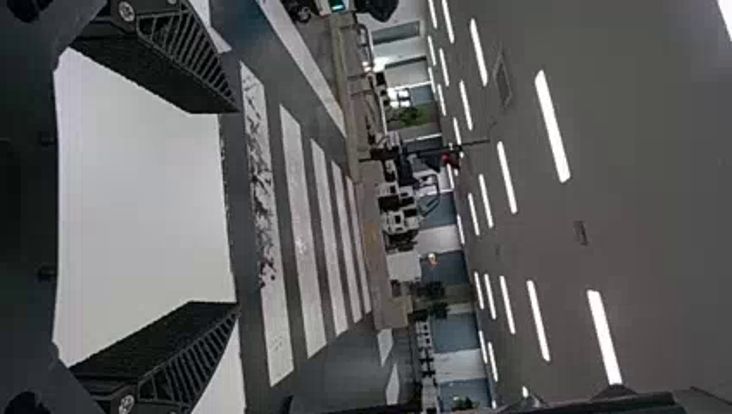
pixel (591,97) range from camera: 3.22 m
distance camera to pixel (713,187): 2.07 m
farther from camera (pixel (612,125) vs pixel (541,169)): Pixel (541,169)
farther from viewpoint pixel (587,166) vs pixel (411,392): Pixel (411,392)
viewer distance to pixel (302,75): 4.50 m
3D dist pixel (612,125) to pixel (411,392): 9.73 m
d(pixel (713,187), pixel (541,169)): 2.71 m
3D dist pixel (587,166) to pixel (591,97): 0.65 m
